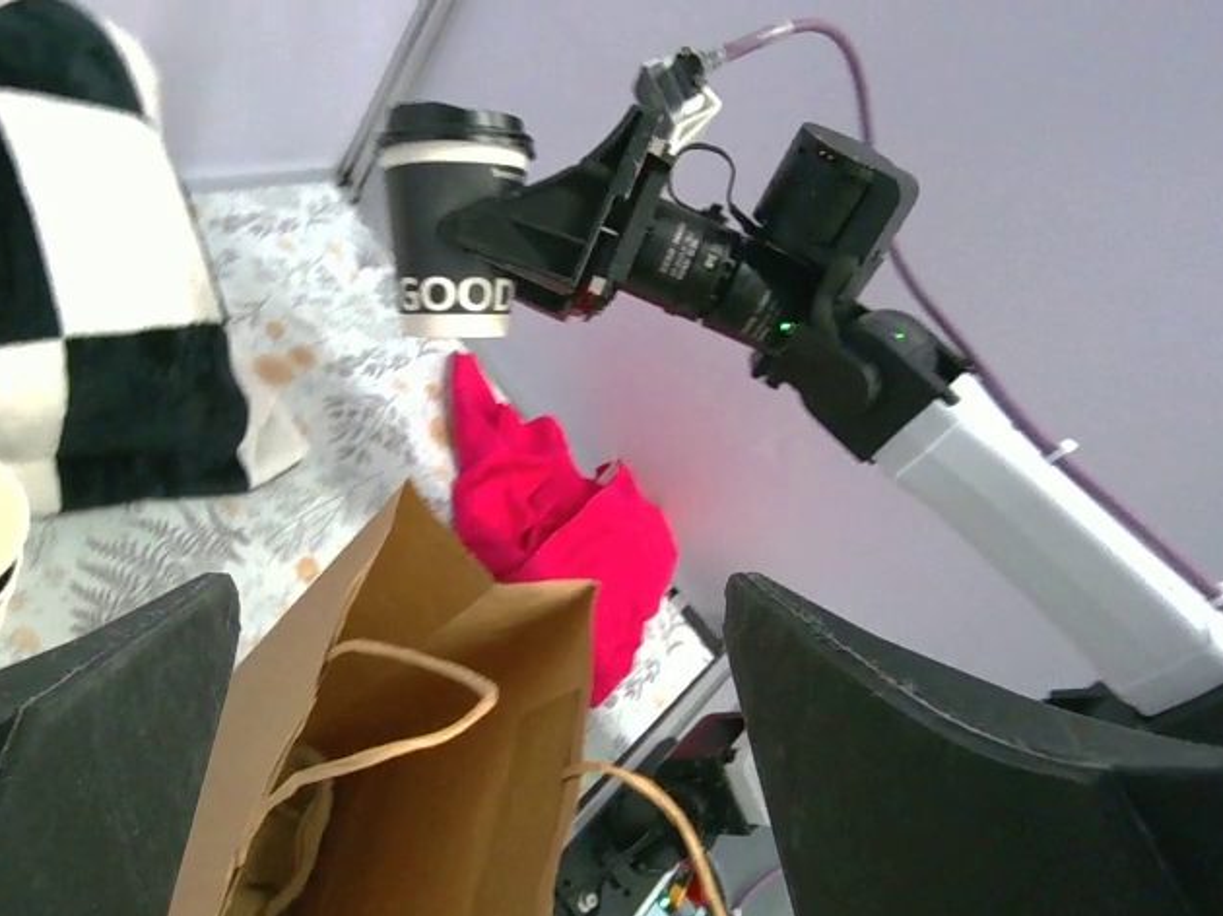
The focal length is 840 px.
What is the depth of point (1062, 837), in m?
0.062
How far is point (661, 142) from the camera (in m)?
0.436
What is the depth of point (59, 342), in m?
0.518
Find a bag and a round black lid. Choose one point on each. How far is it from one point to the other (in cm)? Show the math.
Bag: at (387, 804), depth ~ 45.9 cm
Round black lid: at (428, 121), depth ~ 43.5 cm
Offset in the image plane ~ 36.7 cm
Depth offset = 45.9 - 43.5 = 2.4 cm
Total distance = sqrt(offset in the image plane**2 + depth offset**2) = sqrt(36.7**2 + 2.4**2) = 36.8 cm
